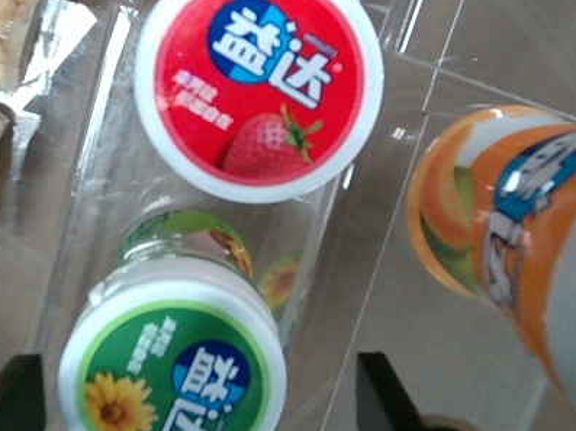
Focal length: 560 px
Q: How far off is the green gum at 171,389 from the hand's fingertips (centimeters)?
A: Roughly 2.5 cm.
